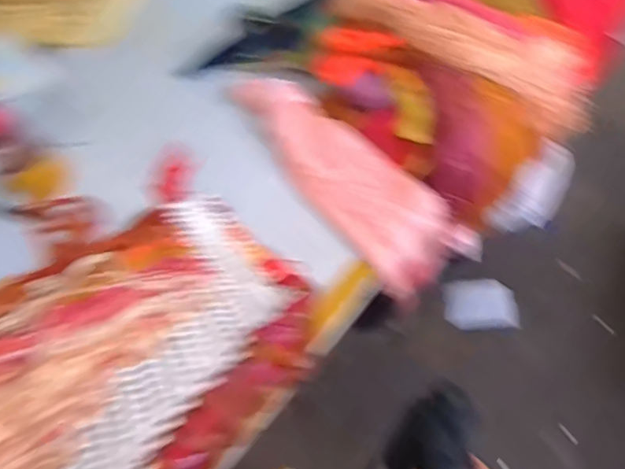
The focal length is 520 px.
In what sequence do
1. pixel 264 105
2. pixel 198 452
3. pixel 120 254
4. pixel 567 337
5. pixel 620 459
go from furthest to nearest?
pixel 567 337 → pixel 620 459 → pixel 264 105 → pixel 120 254 → pixel 198 452

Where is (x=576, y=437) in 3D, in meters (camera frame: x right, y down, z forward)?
(0.619, 0.468, 1.223)

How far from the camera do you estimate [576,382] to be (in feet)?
4.170

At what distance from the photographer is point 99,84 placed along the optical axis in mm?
950

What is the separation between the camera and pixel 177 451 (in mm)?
637

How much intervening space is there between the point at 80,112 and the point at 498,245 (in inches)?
40.72

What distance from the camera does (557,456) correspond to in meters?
1.231

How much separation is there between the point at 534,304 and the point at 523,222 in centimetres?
22.5

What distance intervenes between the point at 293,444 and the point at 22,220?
2.956 ft

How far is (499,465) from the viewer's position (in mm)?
1243

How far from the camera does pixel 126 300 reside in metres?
0.732

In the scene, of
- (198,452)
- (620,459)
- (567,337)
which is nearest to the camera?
(198,452)

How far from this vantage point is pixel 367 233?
814mm

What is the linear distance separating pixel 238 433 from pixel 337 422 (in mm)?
797

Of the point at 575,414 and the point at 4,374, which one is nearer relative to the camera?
the point at 4,374

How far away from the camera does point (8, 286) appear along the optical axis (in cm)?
78.8

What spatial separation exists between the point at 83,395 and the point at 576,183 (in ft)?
4.628

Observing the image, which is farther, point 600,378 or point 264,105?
point 600,378

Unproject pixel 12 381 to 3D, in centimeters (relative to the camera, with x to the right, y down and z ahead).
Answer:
(-36.4, 17.5, 68.7)

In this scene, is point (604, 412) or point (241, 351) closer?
point (241, 351)

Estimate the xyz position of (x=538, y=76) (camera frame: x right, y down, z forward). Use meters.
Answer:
(0.342, -0.239, 0.742)

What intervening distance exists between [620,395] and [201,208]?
1.040 metres

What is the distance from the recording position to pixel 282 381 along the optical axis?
702 mm
